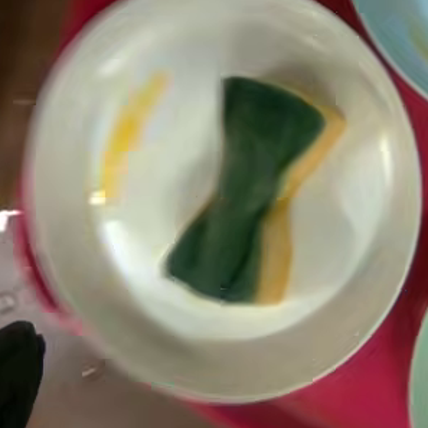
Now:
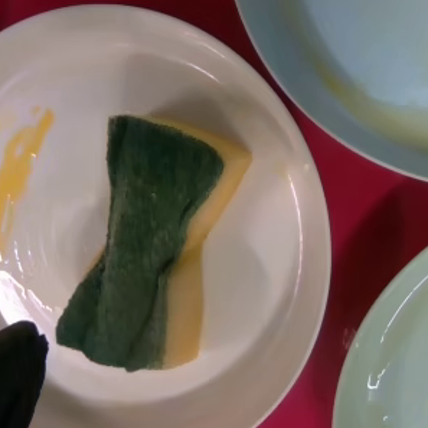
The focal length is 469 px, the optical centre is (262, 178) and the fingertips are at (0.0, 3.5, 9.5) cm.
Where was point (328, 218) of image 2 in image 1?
[420, 177]
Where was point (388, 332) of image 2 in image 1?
out of view
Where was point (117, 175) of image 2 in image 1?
[230, 128]
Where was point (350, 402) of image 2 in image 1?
[427, 354]
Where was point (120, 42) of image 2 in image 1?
[232, 12]
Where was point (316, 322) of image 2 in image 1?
[401, 274]
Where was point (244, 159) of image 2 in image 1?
[342, 120]
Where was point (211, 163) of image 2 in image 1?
[313, 122]
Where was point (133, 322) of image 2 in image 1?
[232, 259]
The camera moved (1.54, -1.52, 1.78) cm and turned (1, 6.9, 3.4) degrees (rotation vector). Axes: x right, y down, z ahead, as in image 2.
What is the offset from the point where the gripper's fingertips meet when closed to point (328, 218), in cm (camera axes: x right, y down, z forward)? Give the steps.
In image 1: (420, 177)
Lens distortion: small
With the camera's turn undone = (420, 177) rotated by (-1, -6.9, -3.4) degrees = (359, 178)
Disparity in y = 178 - 218 = -40 px
Pixels from centre = 178 - 178 = 0 px
Depth = (focal length * move down - pixels from centre * move ahead) / disparity = (469 * (-1.52) - 0 * 1.78) / (-40) = (-712.88 - 0) / (-40) = -712.88 / (-40) = 17.8 cm
Right of the camera = (x - centre x) * depth / focal length = (328 - 262) * 17.8 / 469 = 2.5 cm
Down from the camera = (y - centre y) * depth / focal length = (218 - 178) * 17.8 / 469 = 1.5 cm
Offset = (right, down, depth) - fingertips = (2.5, 1.5, 17.8) - (0.0, 3.5, 9.5) = (2.5, -2.0, 8.3) cm
If I closed now, would that point be between the fingertips? no
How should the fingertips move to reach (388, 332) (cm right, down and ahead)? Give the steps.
In image 1: out of view, so can't triangulate
Estimated depth ≈ 17.5 cm
Right of the camera = (x - centre x) * depth / focal length = (388 - 262) * 17.5 / 469 = 4.7 cm
Down from the camera = (y - centre y) * depth / focal length = (332 - 178) * 17.5 / 469 = 5.7 cm
Offset = (right, down, depth) - fingertips = (4.7, 5.7, 17.5) - (0.0, 3.5, 9.5) = (4.7, 2.2, 8.0) cm
If I closed now, would that point be between the fingertips? no
